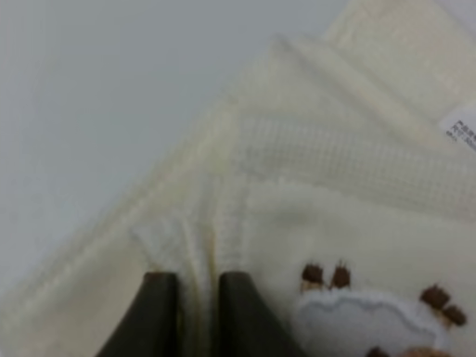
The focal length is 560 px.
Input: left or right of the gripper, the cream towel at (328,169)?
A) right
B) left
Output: A) right
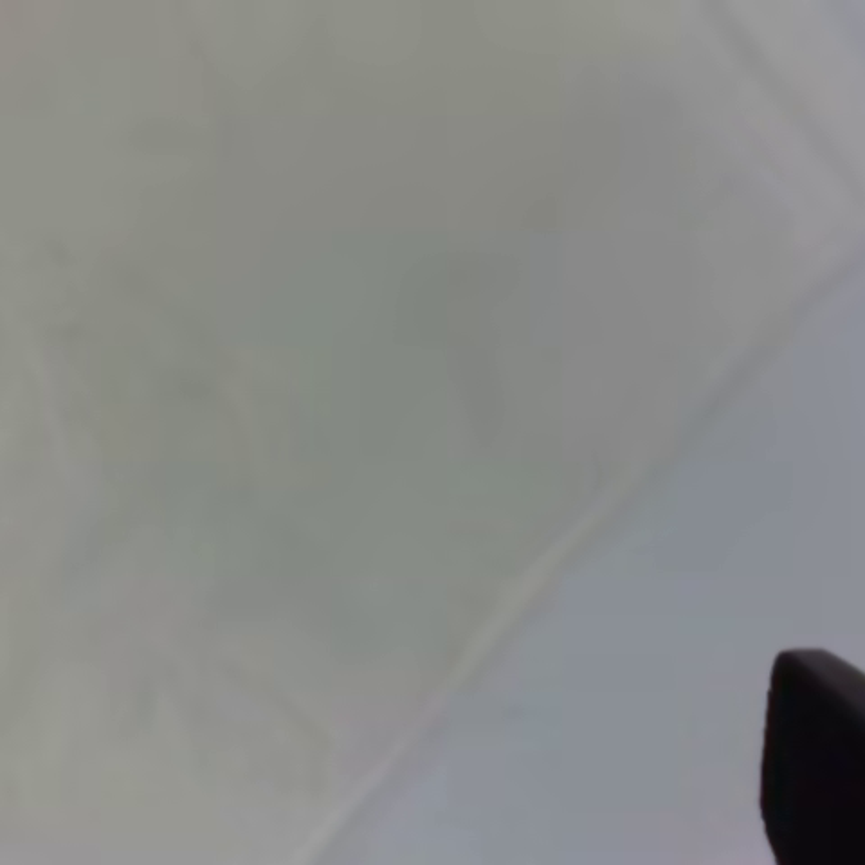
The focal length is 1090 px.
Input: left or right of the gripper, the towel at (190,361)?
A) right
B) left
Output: B) left
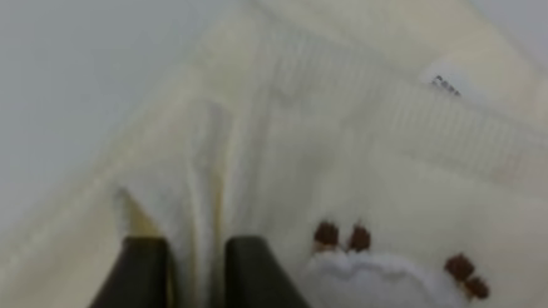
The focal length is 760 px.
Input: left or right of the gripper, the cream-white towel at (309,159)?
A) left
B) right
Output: B) right
